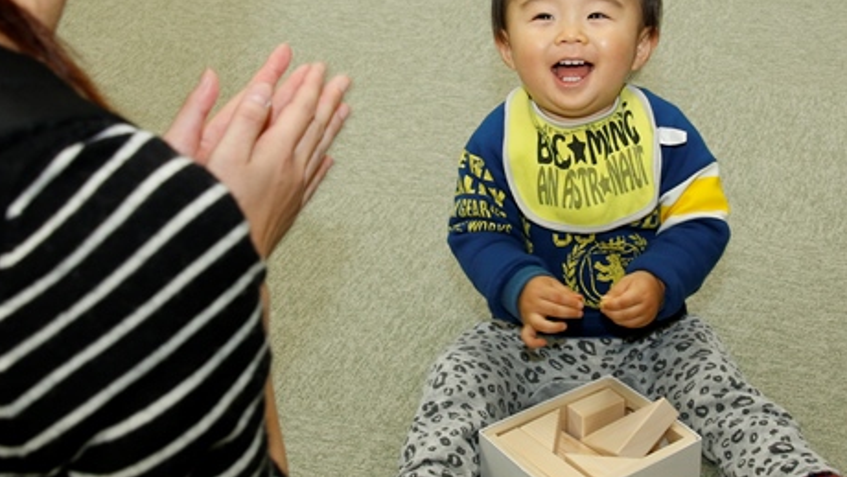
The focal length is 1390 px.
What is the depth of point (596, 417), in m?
1.575
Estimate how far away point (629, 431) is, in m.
1.524
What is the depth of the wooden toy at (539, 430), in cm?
155.6
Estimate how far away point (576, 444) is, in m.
1.548
